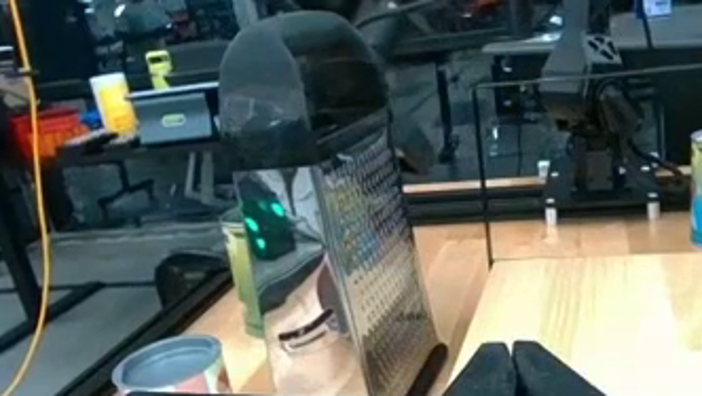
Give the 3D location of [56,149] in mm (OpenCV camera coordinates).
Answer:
(-941, -151, 2369)

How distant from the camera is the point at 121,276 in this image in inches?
139.87

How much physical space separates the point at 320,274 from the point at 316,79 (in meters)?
0.103

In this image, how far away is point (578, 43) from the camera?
2.220 ft

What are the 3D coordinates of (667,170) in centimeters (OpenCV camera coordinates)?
(34.8, -3.1, 71.8)

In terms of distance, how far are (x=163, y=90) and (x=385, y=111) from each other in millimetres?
1885

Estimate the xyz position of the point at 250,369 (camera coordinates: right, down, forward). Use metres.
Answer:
(-0.074, 0.129, 0.519)

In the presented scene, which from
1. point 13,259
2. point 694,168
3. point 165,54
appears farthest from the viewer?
point 13,259

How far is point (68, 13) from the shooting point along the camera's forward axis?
152.36 inches

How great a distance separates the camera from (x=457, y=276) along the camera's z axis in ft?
2.057

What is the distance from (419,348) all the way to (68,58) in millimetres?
3856

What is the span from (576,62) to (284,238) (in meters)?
0.429

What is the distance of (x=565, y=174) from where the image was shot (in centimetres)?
75.2

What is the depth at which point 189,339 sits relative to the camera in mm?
450

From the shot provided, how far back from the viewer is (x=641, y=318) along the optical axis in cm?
39.8

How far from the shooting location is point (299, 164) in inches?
14.09

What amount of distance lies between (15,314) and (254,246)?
325.4cm

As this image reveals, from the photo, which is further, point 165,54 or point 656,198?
point 165,54

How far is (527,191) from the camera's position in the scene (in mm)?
793

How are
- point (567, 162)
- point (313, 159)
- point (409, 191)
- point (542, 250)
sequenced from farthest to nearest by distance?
point (409, 191) → point (567, 162) → point (542, 250) → point (313, 159)

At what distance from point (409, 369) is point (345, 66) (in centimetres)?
19.5

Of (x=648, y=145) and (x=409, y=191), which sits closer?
(x=648, y=145)

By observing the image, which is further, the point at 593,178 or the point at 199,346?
the point at 593,178
